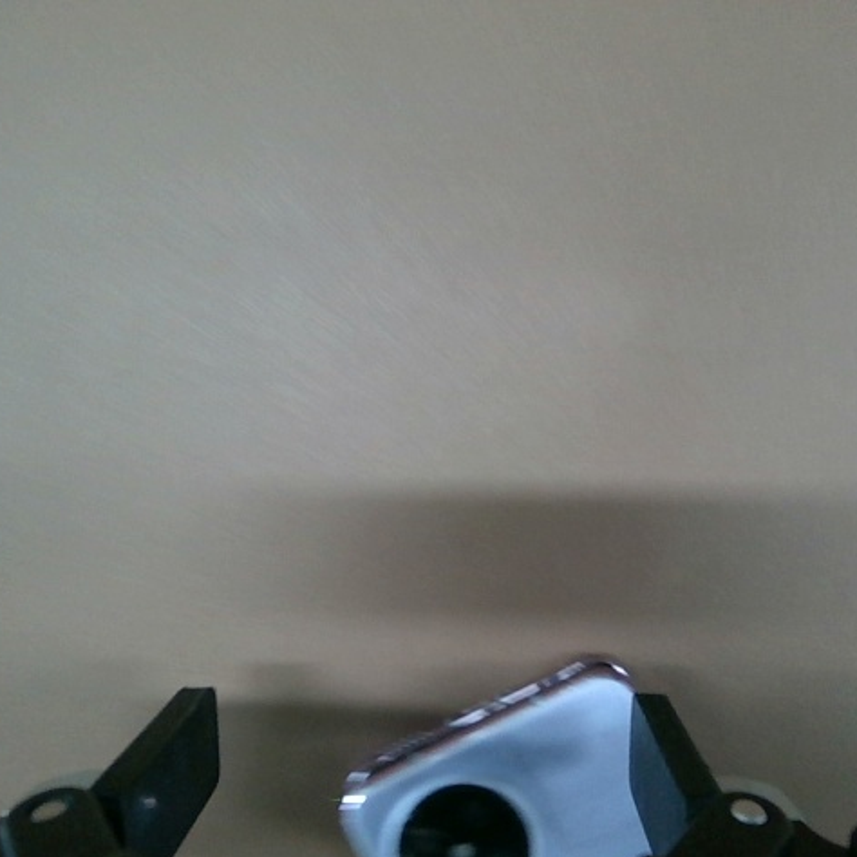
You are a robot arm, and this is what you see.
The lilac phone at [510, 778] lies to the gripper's right.
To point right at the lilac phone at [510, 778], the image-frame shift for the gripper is down.
